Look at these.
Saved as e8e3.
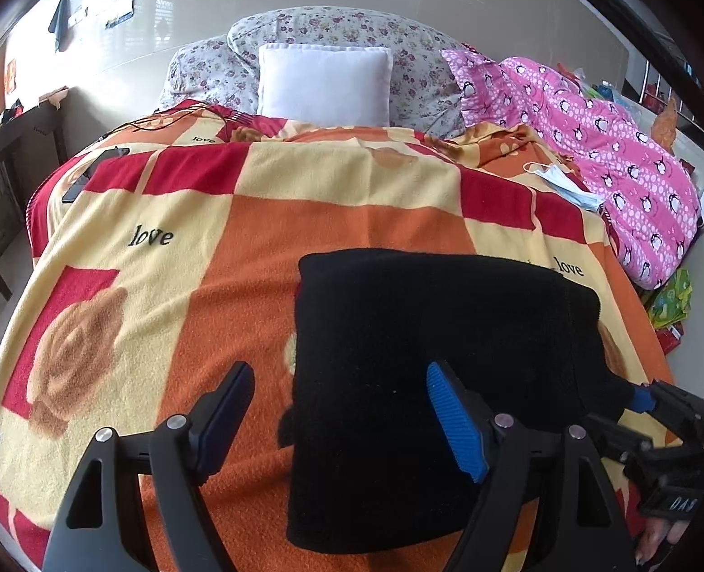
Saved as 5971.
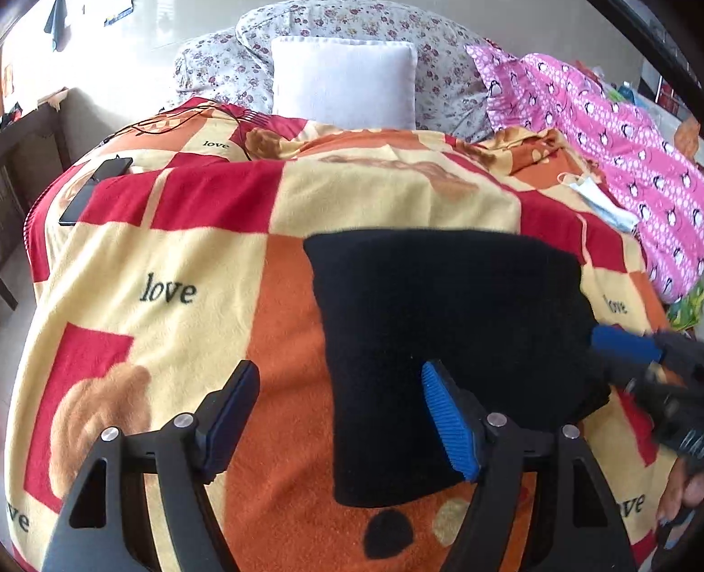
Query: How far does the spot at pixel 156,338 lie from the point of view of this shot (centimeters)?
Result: The depth is 15.7 cm.
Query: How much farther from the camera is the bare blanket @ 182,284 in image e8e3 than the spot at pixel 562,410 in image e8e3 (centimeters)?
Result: Looks like 7.1 cm.
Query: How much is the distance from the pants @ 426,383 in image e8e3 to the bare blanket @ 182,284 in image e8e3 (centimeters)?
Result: 18.2 cm or so.
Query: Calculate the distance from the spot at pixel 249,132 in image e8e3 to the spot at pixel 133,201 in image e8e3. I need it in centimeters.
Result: Somewhere around 46.2 cm.
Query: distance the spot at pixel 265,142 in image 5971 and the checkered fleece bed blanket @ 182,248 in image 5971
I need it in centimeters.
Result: Around 46.1 cm, point to point.
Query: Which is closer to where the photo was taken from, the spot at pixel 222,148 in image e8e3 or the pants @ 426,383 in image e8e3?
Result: That's the pants @ 426,383 in image e8e3.
